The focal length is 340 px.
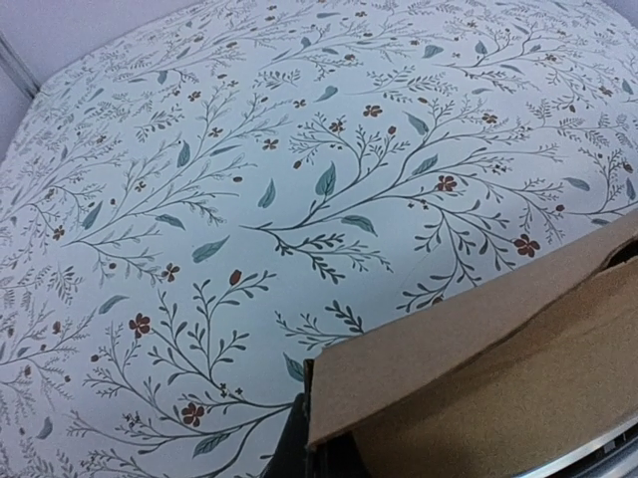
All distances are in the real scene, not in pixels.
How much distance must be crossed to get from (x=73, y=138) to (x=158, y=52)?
18.1 centimetres

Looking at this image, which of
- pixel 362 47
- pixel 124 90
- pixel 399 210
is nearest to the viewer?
pixel 399 210

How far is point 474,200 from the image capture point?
22.4 cm

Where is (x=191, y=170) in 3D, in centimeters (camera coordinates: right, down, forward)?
(-10.9, -5.6, 28.2)

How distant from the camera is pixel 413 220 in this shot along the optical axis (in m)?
0.23

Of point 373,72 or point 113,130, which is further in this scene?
point 113,130

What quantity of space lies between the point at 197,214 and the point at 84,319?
0.13m

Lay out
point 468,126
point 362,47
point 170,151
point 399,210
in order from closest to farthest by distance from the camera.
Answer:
point 399,210 → point 468,126 → point 170,151 → point 362,47

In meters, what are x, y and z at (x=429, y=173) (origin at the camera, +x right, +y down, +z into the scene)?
(0.084, -0.045, 0.241)

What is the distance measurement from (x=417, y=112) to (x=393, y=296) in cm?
16.5

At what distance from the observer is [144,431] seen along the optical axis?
0.18 m

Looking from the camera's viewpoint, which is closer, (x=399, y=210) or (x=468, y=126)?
(x=399, y=210)

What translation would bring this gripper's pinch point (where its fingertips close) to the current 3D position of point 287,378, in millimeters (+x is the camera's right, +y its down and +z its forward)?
(-17, 33, 96)

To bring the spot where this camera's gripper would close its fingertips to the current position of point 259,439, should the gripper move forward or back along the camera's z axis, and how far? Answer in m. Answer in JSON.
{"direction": "back", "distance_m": 0.025}

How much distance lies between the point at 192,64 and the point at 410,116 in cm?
28.5

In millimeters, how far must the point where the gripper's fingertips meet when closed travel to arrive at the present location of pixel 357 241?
143

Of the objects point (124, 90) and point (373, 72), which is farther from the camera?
point (124, 90)

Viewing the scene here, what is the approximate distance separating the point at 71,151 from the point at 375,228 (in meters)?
0.38

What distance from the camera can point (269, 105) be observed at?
307 millimetres

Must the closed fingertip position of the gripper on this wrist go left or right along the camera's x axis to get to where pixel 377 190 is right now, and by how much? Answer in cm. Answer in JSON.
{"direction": "right", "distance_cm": 4.4}

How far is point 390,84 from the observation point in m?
0.30

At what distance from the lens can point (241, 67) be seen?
351 mm

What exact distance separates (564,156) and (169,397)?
1.157ft

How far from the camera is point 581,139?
0.769 feet

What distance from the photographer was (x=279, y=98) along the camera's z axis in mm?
309

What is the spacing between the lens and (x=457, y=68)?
0.30m

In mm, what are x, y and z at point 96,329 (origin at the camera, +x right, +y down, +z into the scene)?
(-174, 75, 223)
